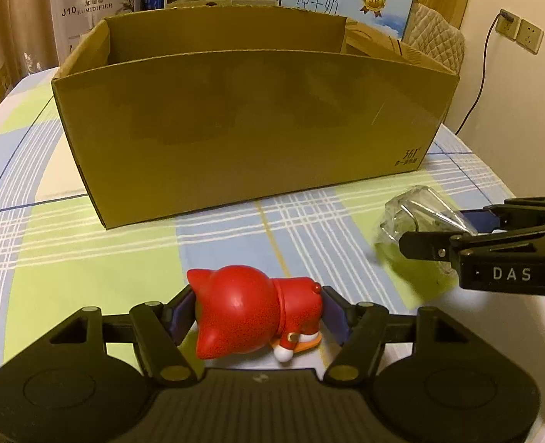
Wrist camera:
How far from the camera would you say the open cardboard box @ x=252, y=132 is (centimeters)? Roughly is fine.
Its depth is about 19 centimeters.
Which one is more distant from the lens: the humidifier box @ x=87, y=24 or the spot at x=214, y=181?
The humidifier box @ x=87, y=24, it's more distant.
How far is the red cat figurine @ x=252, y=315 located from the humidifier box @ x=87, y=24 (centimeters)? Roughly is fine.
Roughly 44 centimeters in a straight line.
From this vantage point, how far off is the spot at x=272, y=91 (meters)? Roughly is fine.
The depth is 0.17 meters.
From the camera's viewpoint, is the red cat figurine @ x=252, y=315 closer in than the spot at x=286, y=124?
Yes.
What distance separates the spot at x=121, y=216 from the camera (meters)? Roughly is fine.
Roughly 0.20 meters from the viewpoint.
